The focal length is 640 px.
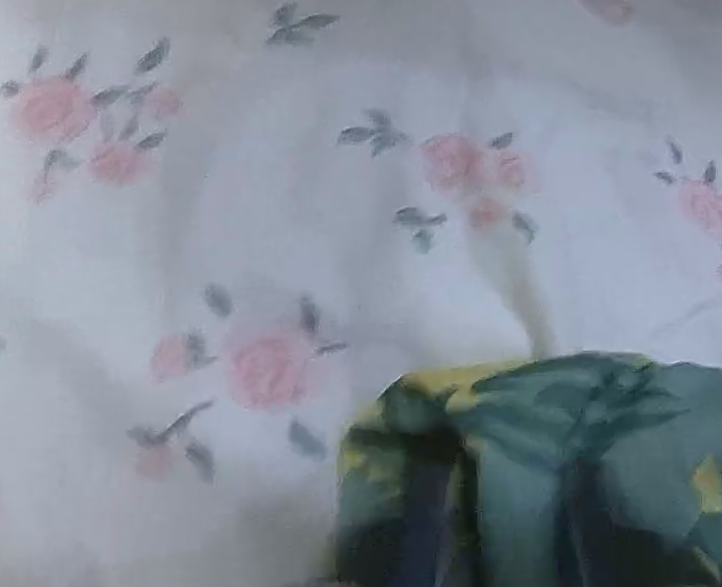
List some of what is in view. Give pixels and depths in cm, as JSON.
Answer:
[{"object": "white floral bedsheet", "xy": [314, 189], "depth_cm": 18.3}]

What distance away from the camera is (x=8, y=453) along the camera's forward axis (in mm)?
149

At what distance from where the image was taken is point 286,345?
16.9 centimetres

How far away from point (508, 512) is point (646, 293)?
0.094 m

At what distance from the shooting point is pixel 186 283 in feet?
0.559

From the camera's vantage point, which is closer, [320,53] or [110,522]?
[110,522]

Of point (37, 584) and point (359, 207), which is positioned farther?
point (359, 207)

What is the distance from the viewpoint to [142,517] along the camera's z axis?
0.494 feet

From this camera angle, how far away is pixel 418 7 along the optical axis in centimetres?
20.6

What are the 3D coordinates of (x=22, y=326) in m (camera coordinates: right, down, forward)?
(-0.094, 0.008, 0.159)

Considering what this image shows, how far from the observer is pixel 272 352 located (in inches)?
6.63

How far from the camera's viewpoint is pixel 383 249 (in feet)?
0.591

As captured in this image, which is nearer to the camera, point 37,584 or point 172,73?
point 37,584

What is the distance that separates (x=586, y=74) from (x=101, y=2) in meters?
0.172

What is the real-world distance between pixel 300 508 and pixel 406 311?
0.199 ft

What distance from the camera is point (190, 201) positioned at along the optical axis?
17.7cm

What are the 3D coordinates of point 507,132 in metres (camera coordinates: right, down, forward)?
(0.045, -0.052, 0.196)

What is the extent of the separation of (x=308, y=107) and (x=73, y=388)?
105mm
